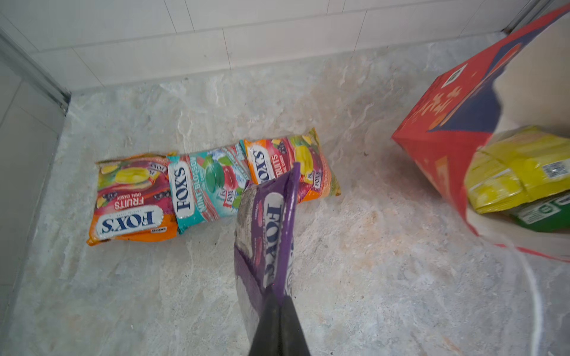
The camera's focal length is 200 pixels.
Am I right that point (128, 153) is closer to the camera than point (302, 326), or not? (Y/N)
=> N
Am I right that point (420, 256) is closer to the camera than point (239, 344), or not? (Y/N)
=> N
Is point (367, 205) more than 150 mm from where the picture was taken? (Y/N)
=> Y
